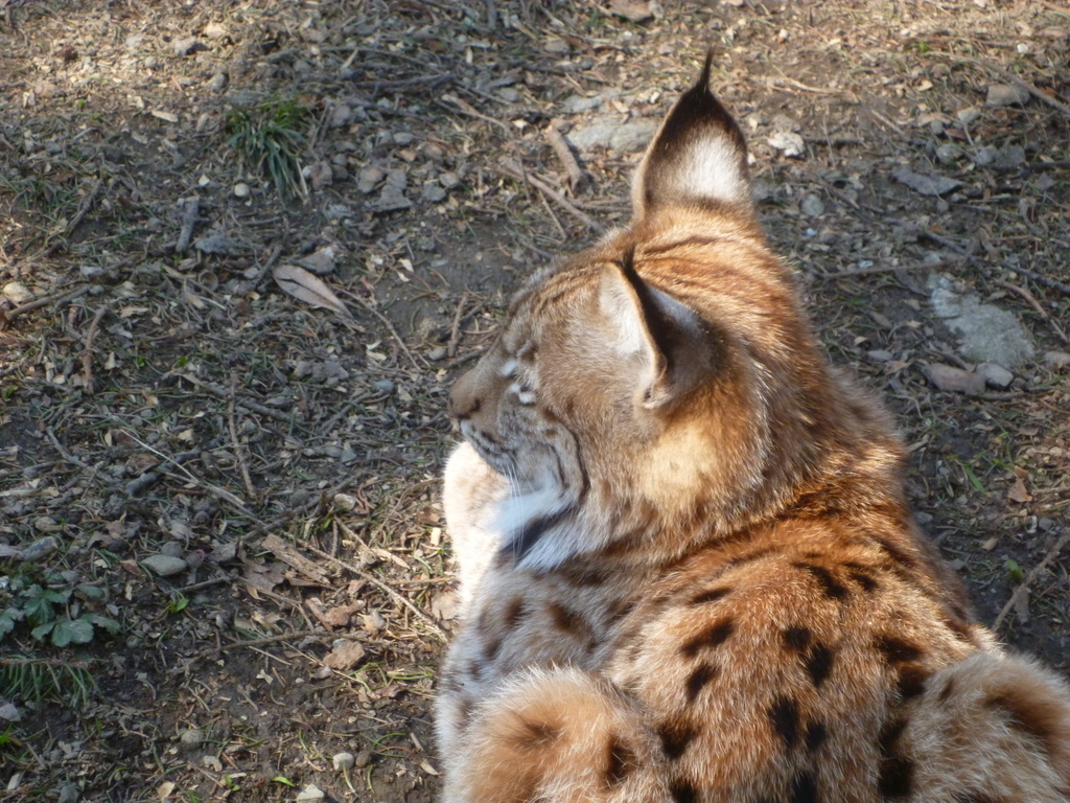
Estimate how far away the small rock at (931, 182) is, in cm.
347.6
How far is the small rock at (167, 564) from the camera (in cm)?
314.7
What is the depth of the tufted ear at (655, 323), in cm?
310.0
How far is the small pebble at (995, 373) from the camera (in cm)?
352.8
